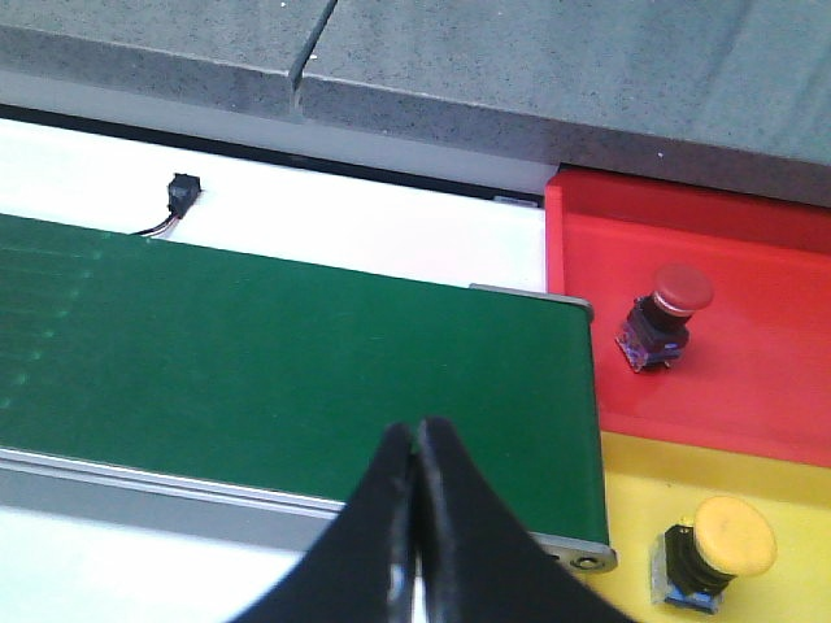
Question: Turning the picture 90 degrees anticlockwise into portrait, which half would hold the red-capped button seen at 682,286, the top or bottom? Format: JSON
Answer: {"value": "top"}

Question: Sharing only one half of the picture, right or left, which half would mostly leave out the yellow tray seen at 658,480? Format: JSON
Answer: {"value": "left"}

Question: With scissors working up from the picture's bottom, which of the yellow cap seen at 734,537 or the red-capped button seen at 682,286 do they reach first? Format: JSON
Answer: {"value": "the yellow cap"}

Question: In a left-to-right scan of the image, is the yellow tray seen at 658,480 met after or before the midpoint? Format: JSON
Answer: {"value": "after"}

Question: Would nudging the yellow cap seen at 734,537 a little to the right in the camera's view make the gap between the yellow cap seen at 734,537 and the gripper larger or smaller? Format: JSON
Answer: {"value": "larger"}

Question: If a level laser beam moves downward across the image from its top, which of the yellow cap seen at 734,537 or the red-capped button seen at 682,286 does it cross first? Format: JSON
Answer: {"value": "the red-capped button"}

